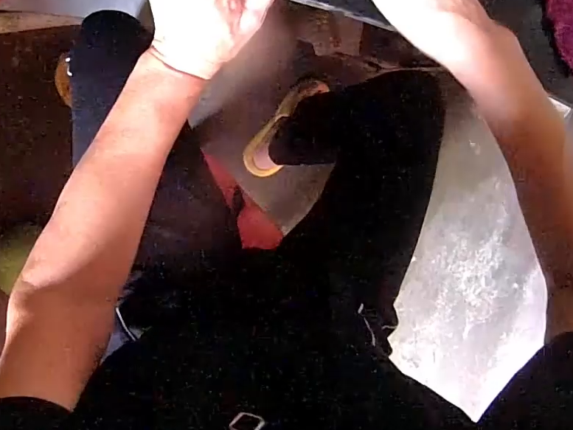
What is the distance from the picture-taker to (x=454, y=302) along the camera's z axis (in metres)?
1.373

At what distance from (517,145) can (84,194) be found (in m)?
0.315

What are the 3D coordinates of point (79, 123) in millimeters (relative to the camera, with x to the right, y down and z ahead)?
(-241, -107, 485)

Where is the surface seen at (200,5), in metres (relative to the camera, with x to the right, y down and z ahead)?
(-0.057, -0.147, 0.291)

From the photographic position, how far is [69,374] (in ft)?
0.851

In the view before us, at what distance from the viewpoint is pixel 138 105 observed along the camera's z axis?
1.070ft

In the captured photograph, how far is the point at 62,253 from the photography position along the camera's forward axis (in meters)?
0.300

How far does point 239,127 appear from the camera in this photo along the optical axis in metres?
1.015

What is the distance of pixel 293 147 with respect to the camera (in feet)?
3.109

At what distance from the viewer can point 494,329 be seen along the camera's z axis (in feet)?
4.825

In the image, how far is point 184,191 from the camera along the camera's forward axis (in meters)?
0.570

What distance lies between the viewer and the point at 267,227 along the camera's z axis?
0.638 meters

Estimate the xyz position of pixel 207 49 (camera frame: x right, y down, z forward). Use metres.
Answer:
(-0.057, -0.123, 0.319)
